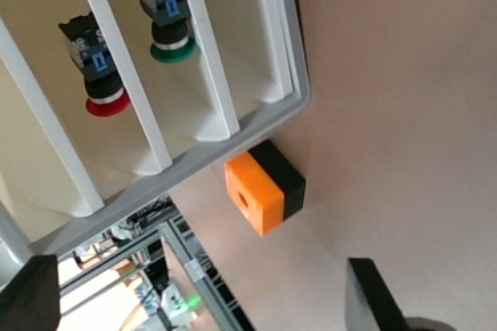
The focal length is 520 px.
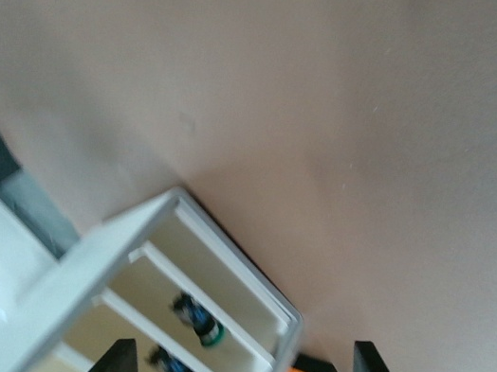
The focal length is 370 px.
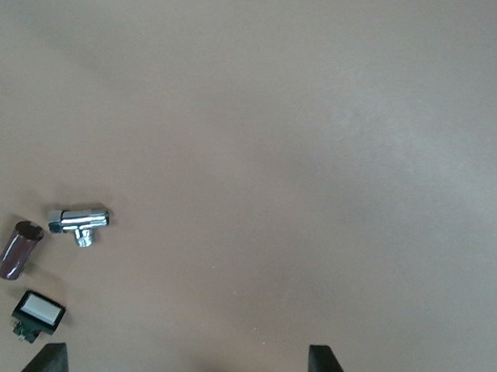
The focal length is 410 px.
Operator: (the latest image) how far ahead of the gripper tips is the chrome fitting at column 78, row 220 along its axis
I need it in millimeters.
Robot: 246 mm.
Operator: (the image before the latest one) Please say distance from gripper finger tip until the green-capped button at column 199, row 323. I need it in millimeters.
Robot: 330 mm.
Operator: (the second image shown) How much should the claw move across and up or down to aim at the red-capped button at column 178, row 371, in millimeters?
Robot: Left 101 mm / down 148 mm.
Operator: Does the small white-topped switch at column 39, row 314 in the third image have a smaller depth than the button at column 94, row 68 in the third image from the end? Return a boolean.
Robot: False
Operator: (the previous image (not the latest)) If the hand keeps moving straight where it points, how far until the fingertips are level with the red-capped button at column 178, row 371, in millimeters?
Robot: 276 mm.
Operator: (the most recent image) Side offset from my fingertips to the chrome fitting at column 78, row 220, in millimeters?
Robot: Left 125 mm.
